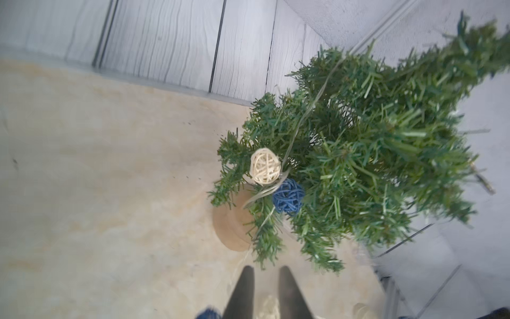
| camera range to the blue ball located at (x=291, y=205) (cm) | 14.2 |
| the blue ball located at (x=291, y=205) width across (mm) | 23 |
